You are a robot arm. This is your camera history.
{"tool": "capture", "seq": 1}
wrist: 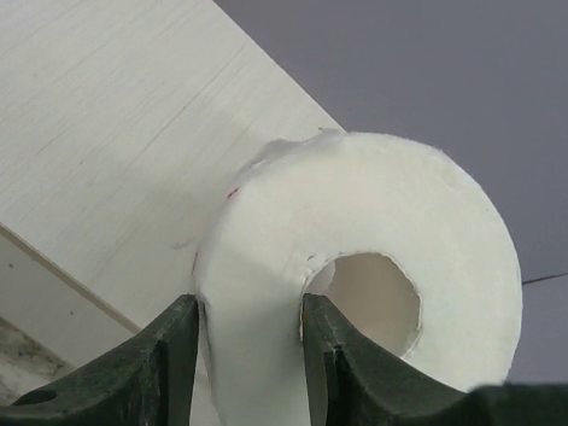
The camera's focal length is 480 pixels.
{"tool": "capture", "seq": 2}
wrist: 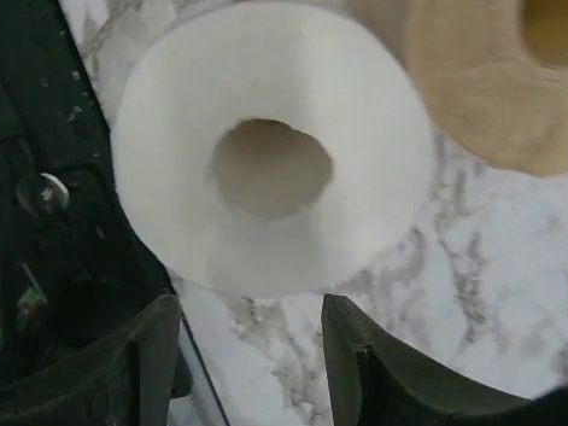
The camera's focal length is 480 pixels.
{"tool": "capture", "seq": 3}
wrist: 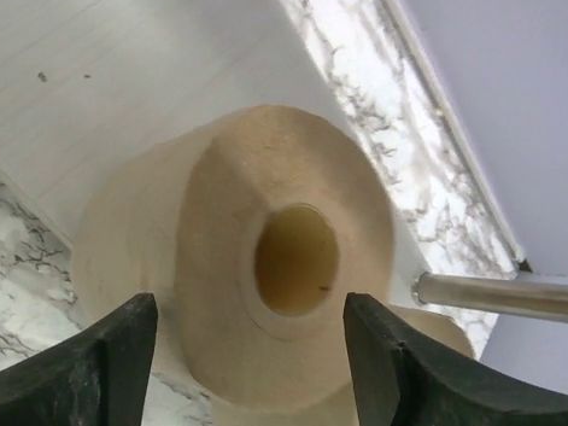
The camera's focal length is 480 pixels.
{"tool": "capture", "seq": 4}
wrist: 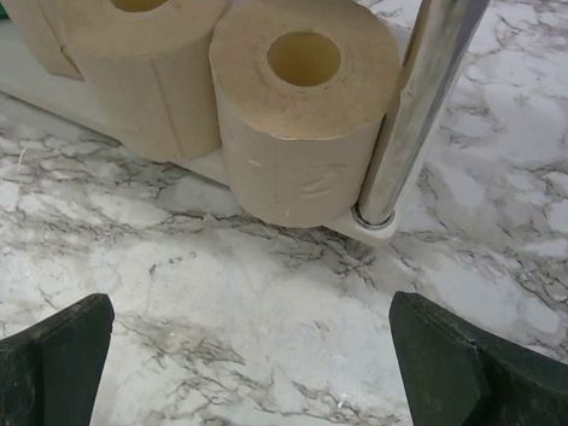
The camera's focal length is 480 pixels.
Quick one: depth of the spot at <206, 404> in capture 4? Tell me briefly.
Roughly 34.8 cm from the viewpoint.

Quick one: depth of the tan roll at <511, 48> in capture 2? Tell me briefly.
Depth: 15.4 cm.

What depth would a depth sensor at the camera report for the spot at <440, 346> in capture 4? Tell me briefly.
10.7 cm or so.

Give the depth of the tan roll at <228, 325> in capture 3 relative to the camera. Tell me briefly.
Looks like 15.5 cm.

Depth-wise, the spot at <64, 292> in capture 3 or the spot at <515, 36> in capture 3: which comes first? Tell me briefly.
The closer one is the spot at <64, 292> in capture 3.

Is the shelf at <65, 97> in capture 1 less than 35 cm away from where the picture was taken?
yes

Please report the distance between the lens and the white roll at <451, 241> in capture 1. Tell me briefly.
Around 14.7 cm.

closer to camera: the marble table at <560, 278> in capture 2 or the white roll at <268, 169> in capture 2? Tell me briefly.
The white roll.

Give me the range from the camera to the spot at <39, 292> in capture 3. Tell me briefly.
Close to 27.2 cm.

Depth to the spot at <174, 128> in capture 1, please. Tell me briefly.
It's roughly 27.1 cm from the lens.

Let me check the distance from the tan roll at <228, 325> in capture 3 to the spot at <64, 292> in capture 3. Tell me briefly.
Roughly 17.2 cm.

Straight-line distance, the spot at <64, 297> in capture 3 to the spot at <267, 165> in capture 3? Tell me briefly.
It's about 18.5 cm.

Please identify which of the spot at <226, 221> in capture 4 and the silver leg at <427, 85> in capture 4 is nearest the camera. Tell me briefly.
The silver leg at <427, 85> in capture 4 is nearer.

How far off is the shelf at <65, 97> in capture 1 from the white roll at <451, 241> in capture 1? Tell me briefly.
The distance is about 20.3 cm.

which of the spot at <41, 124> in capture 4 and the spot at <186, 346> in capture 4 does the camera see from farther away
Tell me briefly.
It's the spot at <41, 124> in capture 4.

